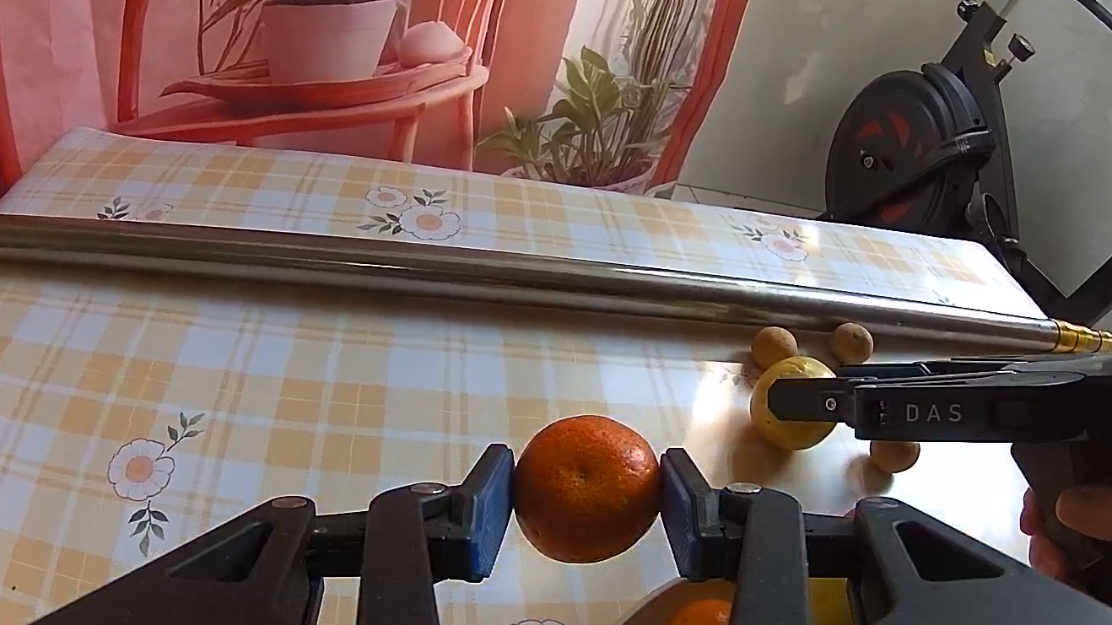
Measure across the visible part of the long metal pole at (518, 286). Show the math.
Real size ~ 2.7 cm
Opposite edges: (517, 305), (521, 253)
Size in the image = sqrt((521 - 517)**2 + (305 - 253)**2) = 52 px
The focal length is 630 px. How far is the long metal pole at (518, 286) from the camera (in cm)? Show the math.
Distance = focal length * real size / size in the image = 630 * 2.7 / 52 = 32.7 cm
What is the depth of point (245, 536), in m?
0.08
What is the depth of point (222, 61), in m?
0.47
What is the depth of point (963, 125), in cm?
101.2
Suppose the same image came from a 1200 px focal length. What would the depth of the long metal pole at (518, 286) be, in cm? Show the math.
Distance = focal length * real size / size in the image = 1200 * 2.7 / 52 = 62.3 cm
